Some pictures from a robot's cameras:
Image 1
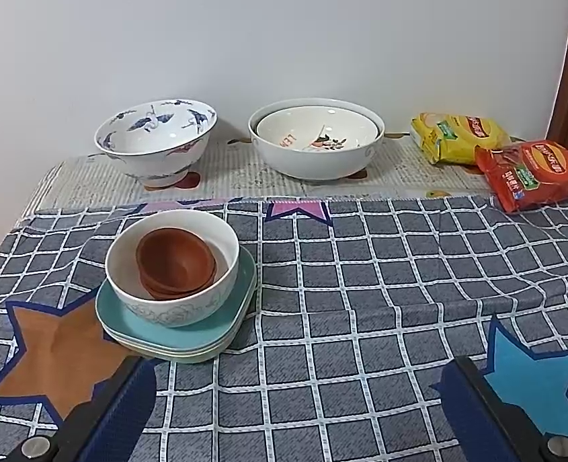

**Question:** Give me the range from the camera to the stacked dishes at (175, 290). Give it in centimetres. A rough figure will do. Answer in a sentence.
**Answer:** The depth is 34 cm.

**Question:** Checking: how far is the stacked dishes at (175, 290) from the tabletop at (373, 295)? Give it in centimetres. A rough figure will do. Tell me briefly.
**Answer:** Estimated: 20 cm.

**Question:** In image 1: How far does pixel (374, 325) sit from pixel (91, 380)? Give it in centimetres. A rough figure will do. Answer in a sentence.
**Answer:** I get 27 cm.

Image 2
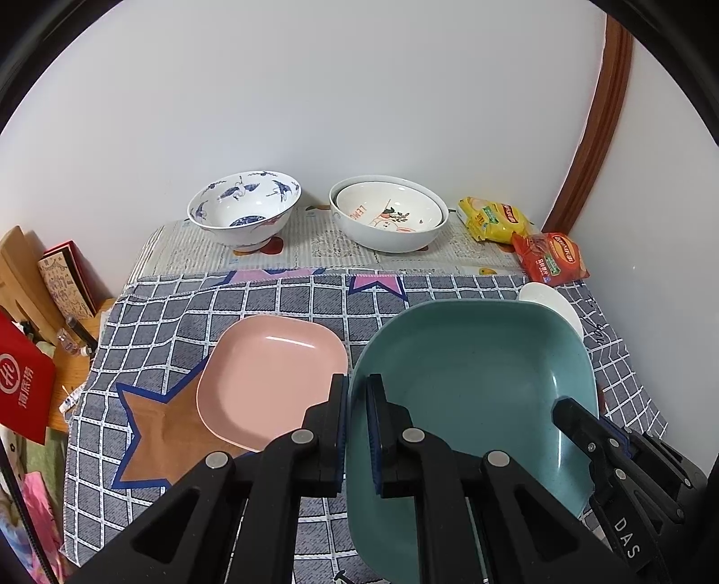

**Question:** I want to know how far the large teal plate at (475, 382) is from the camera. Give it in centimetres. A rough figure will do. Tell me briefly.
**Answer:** 14 cm from the camera.

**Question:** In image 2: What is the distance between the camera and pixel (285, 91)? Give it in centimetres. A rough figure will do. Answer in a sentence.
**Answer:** Pixel (285, 91) sits about 33 cm away.

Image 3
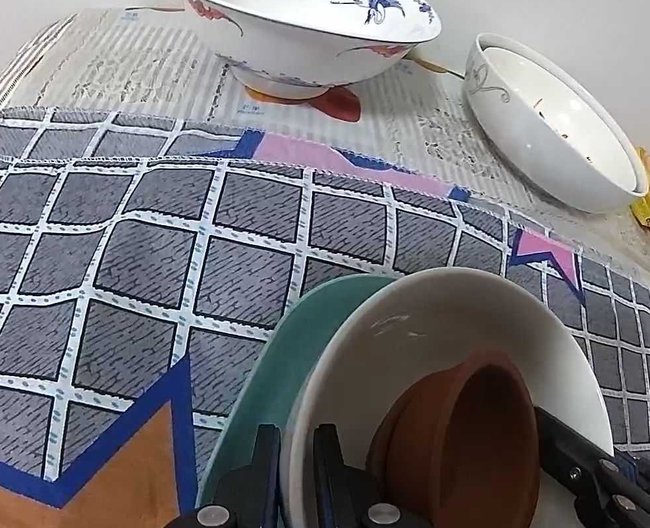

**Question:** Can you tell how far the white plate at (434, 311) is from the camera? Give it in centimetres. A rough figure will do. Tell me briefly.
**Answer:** Estimated at 13 cm.

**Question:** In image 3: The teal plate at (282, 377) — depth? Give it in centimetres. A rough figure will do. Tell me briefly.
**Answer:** Somewhere near 12 cm.

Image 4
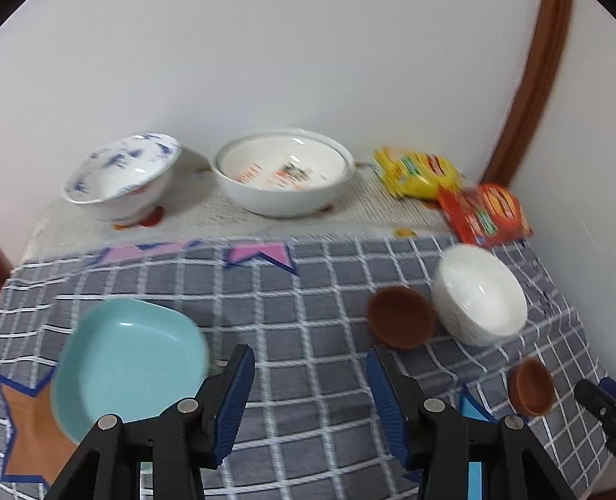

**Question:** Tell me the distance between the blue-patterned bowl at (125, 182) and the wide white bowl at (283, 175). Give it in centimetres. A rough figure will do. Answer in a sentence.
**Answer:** The distance is about 26 cm.

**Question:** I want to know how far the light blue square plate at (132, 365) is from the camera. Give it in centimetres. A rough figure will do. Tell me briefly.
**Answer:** About 20 cm from the camera.

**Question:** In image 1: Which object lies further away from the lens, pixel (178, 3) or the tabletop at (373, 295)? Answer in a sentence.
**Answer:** Pixel (178, 3) is deeper.

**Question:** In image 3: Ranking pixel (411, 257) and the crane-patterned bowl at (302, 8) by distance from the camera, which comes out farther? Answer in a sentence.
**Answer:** The crane-patterned bowl at (302, 8) lies farther out.

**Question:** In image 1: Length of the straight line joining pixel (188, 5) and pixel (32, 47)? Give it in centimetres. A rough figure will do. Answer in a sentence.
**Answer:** They're about 27 cm apart.

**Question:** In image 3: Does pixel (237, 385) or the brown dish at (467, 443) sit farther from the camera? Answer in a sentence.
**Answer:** Pixel (237, 385) is more distant.

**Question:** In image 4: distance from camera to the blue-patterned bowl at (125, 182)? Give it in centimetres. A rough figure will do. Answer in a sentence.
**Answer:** Its depth is about 38 cm.

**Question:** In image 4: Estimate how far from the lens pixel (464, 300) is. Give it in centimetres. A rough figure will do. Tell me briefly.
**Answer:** Close to 29 cm.

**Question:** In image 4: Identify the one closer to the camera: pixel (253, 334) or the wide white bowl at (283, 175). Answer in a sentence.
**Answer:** Pixel (253, 334) is closer to the camera.

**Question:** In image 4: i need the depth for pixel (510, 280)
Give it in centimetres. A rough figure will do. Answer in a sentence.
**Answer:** That's 28 cm.

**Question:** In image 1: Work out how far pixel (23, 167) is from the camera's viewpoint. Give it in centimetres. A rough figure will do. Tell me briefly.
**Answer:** Around 66 cm.

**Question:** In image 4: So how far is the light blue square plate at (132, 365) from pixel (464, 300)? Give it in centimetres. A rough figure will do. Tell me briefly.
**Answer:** Around 36 cm, point to point.

